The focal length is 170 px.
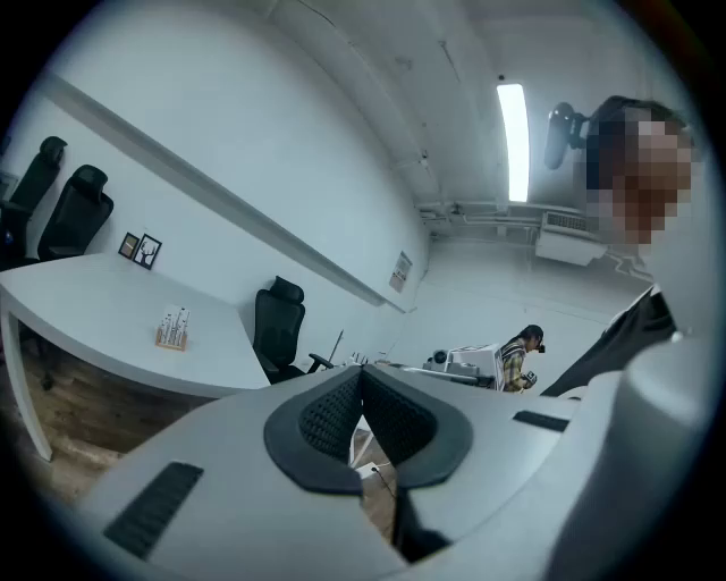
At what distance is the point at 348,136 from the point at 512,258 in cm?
269.9

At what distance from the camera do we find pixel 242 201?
3.103 feet

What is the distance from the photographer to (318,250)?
1.411 meters

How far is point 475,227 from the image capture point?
2.350 meters

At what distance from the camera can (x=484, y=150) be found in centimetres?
129.8

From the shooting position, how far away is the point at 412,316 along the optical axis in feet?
8.824

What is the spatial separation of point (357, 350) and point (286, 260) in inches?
59.48

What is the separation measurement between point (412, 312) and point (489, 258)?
4.944ft

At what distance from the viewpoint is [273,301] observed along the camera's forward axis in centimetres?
123.8

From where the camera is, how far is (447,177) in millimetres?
1808

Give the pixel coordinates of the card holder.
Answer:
[174,330]

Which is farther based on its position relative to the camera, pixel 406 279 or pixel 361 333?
pixel 406 279

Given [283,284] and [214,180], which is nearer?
[214,180]

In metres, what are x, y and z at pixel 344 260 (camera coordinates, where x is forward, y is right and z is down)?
(1.638, -0.167, -0.268)

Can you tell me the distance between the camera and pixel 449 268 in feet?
8.629

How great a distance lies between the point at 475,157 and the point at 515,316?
202.0 cm

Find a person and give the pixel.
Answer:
(524, 346)

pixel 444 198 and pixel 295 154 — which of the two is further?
pixel 444 198

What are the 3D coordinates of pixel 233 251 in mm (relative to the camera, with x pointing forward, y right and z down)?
(1064, -933, -268)
